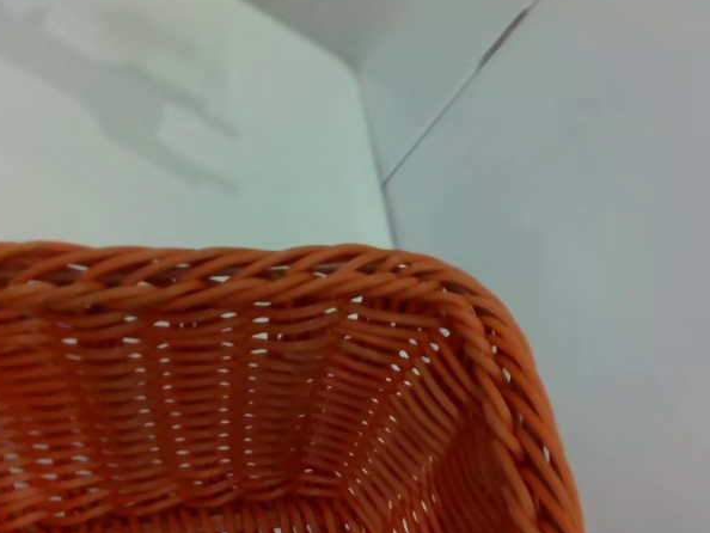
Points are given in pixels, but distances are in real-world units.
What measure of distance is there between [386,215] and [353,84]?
16.8 centimetres

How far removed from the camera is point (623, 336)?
0.322 meters

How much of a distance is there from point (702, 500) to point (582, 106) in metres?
0.220

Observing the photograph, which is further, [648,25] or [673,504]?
[648,25]

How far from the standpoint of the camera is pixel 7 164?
34.9cm

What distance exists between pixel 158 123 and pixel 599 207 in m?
0.261

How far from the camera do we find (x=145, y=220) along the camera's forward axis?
0.383 meters

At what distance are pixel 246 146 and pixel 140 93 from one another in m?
0.074

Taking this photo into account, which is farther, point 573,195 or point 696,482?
point 573,195

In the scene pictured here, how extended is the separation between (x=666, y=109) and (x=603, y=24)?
87 mm

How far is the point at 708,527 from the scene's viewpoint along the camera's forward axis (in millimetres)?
261

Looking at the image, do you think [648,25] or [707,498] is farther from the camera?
[648,25]

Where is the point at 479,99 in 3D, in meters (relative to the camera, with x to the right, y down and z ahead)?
(0.085, -0.114, 0.496)

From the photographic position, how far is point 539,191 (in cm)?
40.8

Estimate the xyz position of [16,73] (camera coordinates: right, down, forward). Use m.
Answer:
(-0.182, -0.104, 0.395)

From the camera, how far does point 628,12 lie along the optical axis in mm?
396

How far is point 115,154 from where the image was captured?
401 millimetres

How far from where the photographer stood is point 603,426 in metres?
0.316

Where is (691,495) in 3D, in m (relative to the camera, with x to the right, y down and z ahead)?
(0.125, 0.085, 0.272)

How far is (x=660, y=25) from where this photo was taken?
1.218 feet

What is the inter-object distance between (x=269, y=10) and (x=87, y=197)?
0.327m
